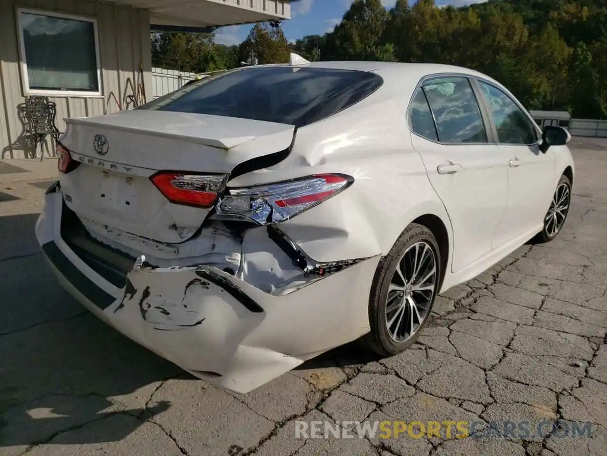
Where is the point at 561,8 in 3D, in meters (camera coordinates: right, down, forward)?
(22.79, -19.39, 44.28)

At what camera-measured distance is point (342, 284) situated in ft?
7.27

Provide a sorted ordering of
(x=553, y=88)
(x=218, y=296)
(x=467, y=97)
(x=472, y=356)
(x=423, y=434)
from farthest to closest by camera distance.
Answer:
(x=553, y=88) > (x=467, y=97) > (x=472, y=356) > (x=423, y=434) > (x=218, y=296)

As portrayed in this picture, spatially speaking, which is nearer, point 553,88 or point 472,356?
point 472,356

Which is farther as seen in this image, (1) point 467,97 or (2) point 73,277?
(1) point 467,97

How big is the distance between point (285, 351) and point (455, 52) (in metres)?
37.6

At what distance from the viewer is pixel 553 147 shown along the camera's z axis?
460cm

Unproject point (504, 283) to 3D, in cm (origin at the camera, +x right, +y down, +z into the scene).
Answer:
(164, 45, 410)

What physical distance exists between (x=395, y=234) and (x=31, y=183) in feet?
19.9

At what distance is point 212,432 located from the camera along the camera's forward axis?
2.22 m

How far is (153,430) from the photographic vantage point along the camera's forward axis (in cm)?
222

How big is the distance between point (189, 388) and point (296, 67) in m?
2.09

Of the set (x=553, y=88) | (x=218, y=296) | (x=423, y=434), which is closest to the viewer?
(x=218, y=296)

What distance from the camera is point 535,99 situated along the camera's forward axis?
2809 cm

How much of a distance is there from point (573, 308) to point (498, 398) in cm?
151

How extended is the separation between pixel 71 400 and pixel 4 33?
753 centimetres

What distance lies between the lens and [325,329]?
2.25 m

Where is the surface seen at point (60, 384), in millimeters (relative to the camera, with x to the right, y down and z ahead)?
(-1208, 776, 2494)

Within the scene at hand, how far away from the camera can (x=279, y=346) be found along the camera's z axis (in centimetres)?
211

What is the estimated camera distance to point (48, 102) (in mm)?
8328

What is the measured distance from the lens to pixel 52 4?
823cm

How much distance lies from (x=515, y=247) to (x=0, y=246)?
14.2 feet

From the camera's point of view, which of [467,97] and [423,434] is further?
[467,97]
